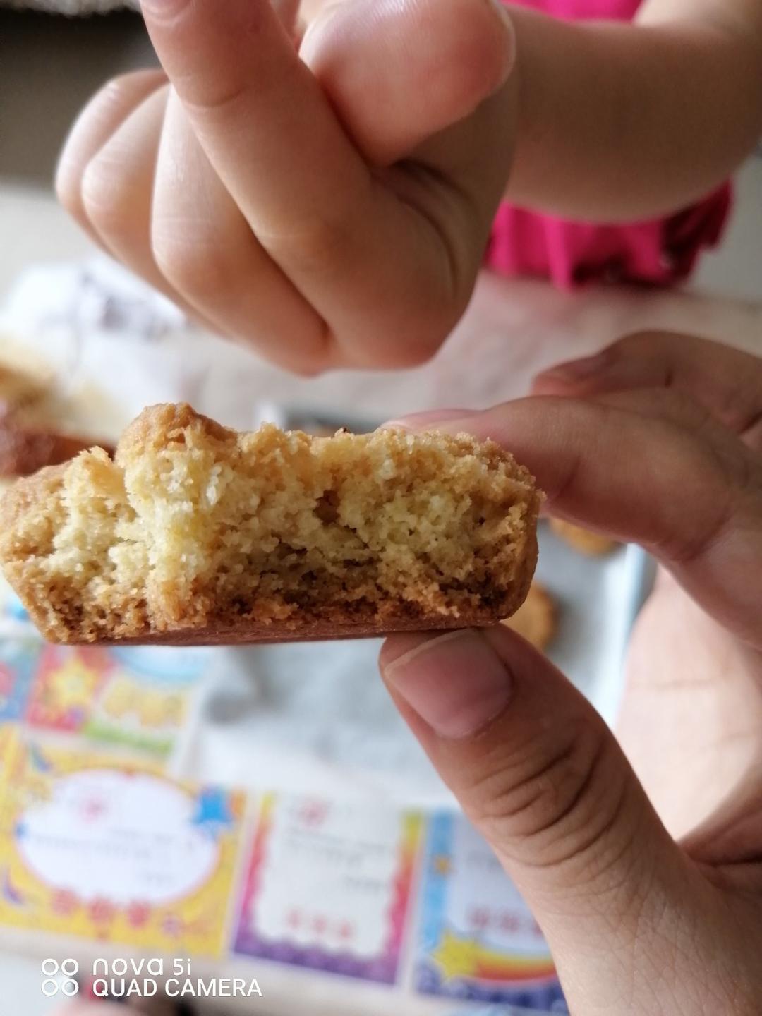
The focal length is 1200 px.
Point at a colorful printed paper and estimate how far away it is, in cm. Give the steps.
Location: (478, 927)
Endpoints: (431, 819), (514, 1004)
Size in pixels = √((514 - 431)² + (1004 - 819)²) = 203 px
True size ≈ 6.3 cm
Distance = focal length × true size / size in pixels = 1200 × 6.3 / 203 = 37.2 cm
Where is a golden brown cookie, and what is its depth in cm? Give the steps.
Location: (535, 617)
Endpoints: (535, 648), (537, 582)
Size in pixels = √((537 - 535)² + (648 - 582)²) = 66 px
True size ≈ 2.3 cm
Distance = focal length × true size / size in pixels = 1200 × 2.3 / 66 = 41.8 cm
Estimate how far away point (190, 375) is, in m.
0.470
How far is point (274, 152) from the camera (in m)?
0.281
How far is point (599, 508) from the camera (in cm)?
29.5
